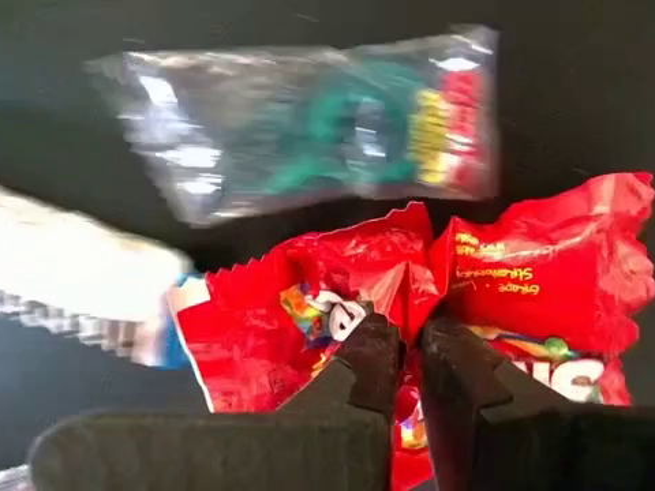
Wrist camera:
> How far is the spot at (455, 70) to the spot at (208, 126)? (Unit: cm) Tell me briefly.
The direct distance between the spot at (455, 70) and the spot at (208, 126) works out to 5.3cm.
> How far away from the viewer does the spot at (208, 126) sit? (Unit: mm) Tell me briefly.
Along the camera's viewing axis, the spot at (208, 126) is 98mm out.
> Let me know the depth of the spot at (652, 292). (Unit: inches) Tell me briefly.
The spot at (652, 292) sits 3.5in from the camera.
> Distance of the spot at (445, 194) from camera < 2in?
No
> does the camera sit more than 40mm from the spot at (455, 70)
Yes
